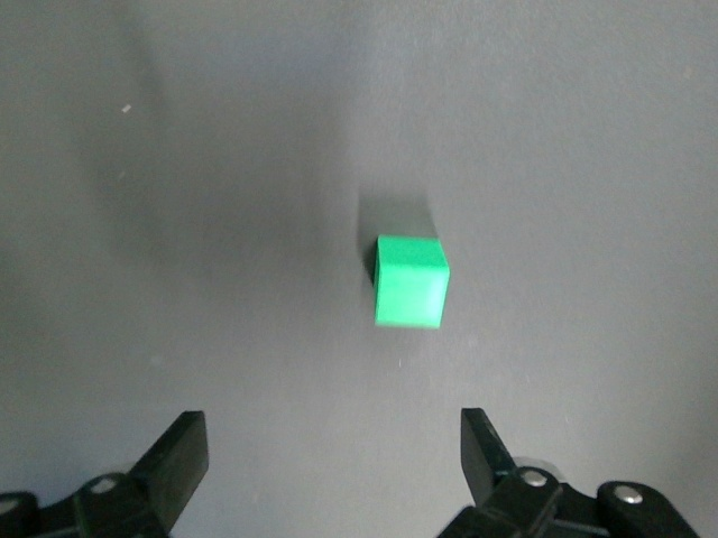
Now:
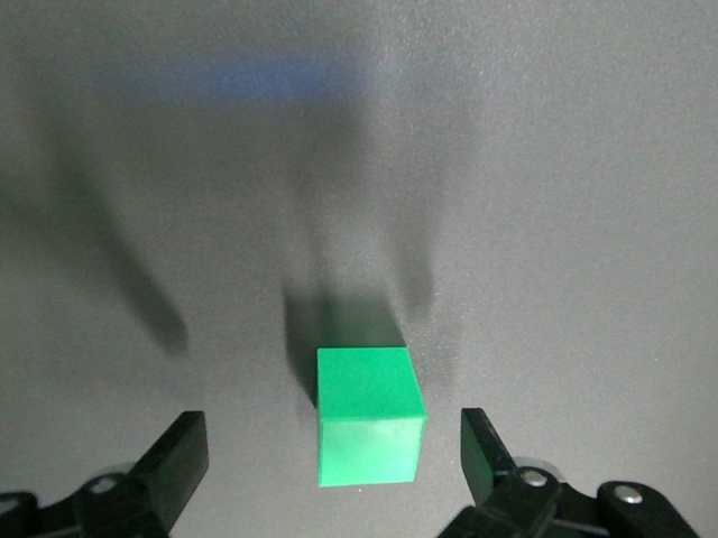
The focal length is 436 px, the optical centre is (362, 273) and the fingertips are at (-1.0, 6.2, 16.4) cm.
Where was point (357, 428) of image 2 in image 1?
[404, 273]
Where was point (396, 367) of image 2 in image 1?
[431, 246]
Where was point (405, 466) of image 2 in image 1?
[434, 311]
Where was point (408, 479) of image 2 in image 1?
[436, 324]
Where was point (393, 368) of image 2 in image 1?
[428, 246]
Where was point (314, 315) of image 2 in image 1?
[375, 211]
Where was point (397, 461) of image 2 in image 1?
[429, 305]
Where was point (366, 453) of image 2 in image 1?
[409, 297]
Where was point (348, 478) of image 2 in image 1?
[395, 317]
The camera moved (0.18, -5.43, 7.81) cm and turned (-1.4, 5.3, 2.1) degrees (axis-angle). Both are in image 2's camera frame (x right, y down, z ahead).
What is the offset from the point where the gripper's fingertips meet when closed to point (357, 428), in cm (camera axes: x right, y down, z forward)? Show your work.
In image 1: (404, 273)
Lens distortion: small
Without the rotation = (404, 273) rotated by (1.4, -5.3, -2.1) degrees = (363, 262)
Parallax in y = 262 − 428 = -166 px
Pixels from centre = 262 − 273 = -11 px
Depth = (focal length × move down − pixels from centre × move ahead) / parallax = (436 × (-5.43) − (-11) × 7.81) / (-166) = (-2367.48 − (-85.91)) / (-166) = -2281.57 / (-166) = 13.7 cm
Right of the camera = (x − centre x) × depth / focal length = (357 − 362) × 13.7 / 436 = -0.2 cm
Down from the camera = (y − centre y) × depth / focal length = (428 − 273) × 13.7 / 436 = 4.9 cm
From the fingertips = (right, down, depth) − fingertips = (-0.2, 4.9, 13.7) − (-1.0, 6.2, 16.4) = (0.8, -1.3, -2.7) cm
Between the fingers? maybe
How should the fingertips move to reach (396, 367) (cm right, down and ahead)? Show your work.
In image 1: (431, 246)
Lens distortion: small
Without the rotation = (431, 246) rotated by (1.4, -5.3, -2.1) degrees = (389, 234)
Parallax in y = 234 − 367 = -133 px
Pixels from centre = 234 − 273 = -39 px
Depth = (focal length × move down − pixels from centre × move ahead) / parallax = (436 × (-5.43) − (-39) × 7.81) / (-133) = (-2367.48 − (-304.59)) / (-133) = -2062.89 / (-133) = 15.5 cm
Right of the camera = (x − centre x) × depth / focal length = (396 − 362) × 15.5 / 436 = 1.2 cm
Down from the camera = (y − centre y) × depth / focal length = (367 − 273) × 15.5 / 436 = 3.3 cm
From the fingertips = (right, down, depth) − fingertips = (1.2, 3.3, 15.5) − (-1.0, 6.2, 16.4) = (2.2, -2.9, -0.9) cm
Between the fingers? no
